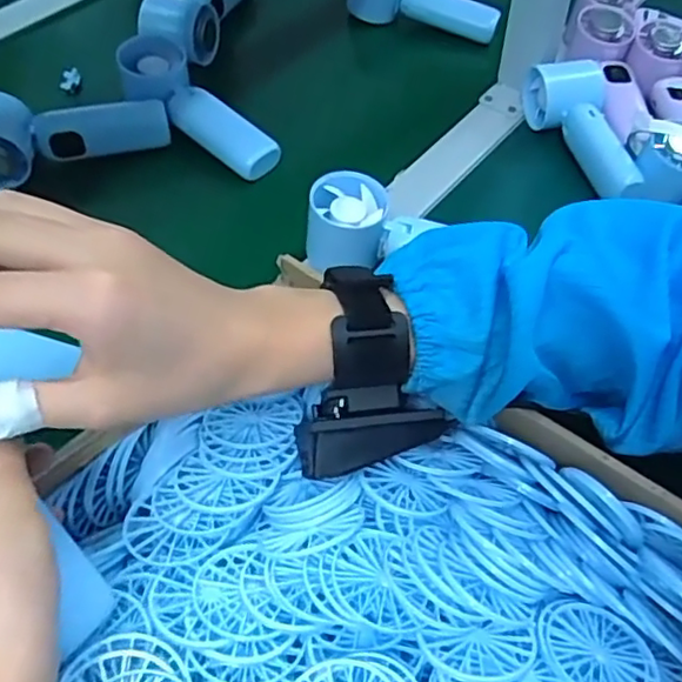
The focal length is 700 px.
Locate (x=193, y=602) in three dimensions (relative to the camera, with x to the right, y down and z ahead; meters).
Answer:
(-0.062, 0.113, 0.313)

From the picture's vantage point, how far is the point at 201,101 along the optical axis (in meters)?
0.587

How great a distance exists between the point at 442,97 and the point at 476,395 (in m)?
0.551

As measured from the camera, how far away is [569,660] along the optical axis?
29.1cm

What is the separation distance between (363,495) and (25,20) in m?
0.647

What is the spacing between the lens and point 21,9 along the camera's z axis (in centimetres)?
74.3

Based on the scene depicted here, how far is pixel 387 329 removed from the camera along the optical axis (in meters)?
0.312

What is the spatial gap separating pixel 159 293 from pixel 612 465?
0.728 ft

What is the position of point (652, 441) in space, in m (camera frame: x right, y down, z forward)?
(0.158, 0.051, 0.338)

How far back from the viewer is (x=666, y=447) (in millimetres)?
343

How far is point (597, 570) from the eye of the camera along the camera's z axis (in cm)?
32.6

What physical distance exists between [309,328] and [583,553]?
0.173 meters

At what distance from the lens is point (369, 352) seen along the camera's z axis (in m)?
0.313

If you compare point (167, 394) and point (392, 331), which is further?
point (392, 331)

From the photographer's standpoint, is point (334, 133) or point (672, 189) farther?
point (334, 133)

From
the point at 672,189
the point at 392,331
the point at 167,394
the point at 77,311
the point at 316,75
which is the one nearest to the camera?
the point at 77,311

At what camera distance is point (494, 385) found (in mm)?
335

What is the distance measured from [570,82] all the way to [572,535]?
0.406 m

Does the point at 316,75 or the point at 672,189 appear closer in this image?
the point at 672,189

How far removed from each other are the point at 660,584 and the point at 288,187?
67.4 cm

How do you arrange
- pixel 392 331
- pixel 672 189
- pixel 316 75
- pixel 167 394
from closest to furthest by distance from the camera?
1. pixel 167 394
2. pixel 392 331
3. pixel 672 189
4. pixel 316 75

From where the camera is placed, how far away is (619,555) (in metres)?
0.328

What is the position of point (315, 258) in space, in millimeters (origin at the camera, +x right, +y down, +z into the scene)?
(-16, -60, 507)
